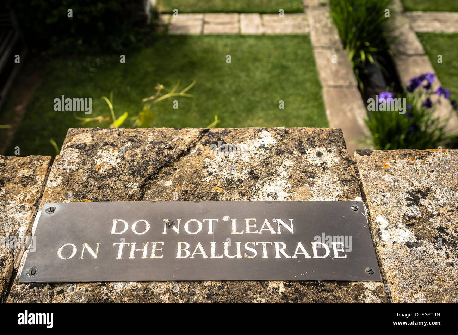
If you measured straight from the metal sign plaque at pixel (200, 242) to the weathered stone block at pixel (203, 180) with a ruler, what would you get? Answer in meters.
Answer: About 0.073 m.
How big is the metal sign plaque at pixel (200, 242) along its longest side? Answer in meters.
Answer: About 0.342 m.
What is the distance between the camera and the metal sign plaque at pixel (200, 242)? Answer in meters.
Answer: About 0.504 m.
